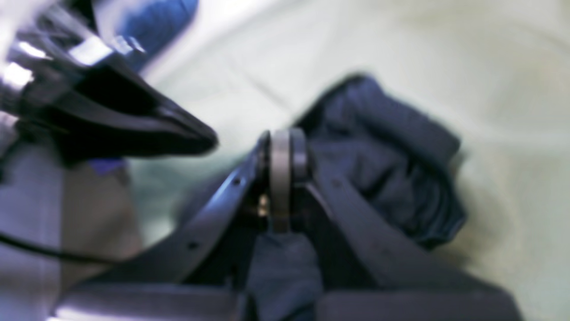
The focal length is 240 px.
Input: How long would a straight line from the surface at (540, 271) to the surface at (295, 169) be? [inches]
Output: 6.9 in
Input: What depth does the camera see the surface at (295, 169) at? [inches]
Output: 3.6 in
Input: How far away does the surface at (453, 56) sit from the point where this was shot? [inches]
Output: 9.9 in
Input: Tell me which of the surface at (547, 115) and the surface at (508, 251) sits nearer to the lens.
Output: The surface at (508, 251)
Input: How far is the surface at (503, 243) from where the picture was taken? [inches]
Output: 6.3 in
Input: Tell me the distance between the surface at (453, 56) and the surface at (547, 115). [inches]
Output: 3.9 in
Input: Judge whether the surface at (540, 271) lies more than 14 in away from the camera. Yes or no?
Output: No
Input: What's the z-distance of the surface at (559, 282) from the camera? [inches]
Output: 5.6 in
